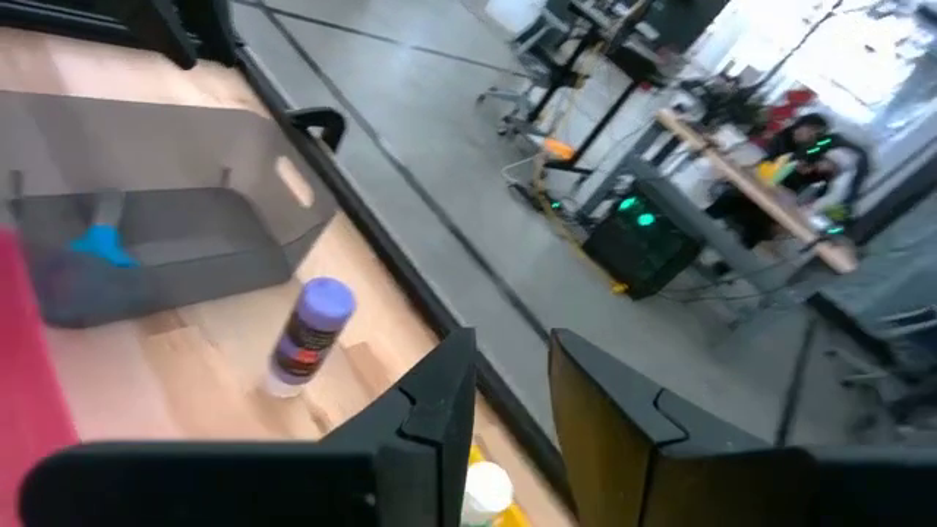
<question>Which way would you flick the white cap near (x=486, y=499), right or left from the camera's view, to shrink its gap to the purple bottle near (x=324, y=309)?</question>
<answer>left</answer>
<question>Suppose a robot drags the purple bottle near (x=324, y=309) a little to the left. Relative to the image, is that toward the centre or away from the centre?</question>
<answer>away from the centre</answer>
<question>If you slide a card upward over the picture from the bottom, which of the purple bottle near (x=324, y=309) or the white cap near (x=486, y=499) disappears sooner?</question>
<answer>the white cap</answer>
